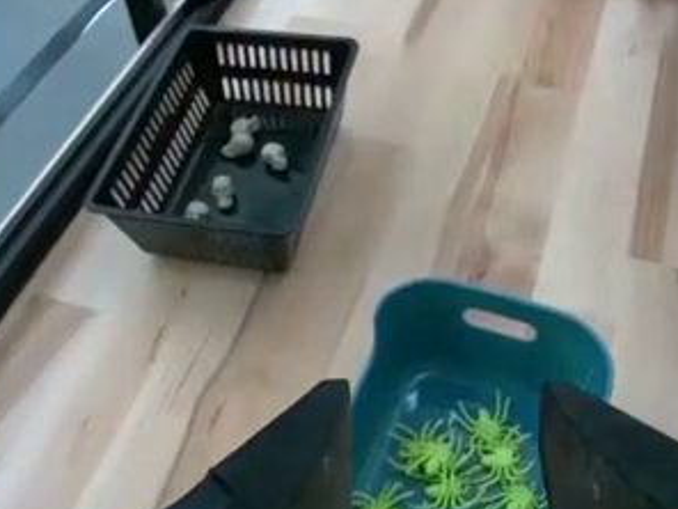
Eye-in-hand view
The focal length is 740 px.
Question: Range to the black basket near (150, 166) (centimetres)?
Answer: 43.2

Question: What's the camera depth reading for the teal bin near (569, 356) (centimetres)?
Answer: 31.6

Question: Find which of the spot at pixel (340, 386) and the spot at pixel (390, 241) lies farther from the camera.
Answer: spot at pixel (390, 241)

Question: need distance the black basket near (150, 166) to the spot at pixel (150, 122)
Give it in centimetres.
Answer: 2.5

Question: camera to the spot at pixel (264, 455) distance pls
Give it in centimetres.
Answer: 7.9

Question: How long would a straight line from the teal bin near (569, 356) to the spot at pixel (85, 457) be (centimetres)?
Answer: 22.9

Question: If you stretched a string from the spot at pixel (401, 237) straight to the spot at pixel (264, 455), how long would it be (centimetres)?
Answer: 34.5

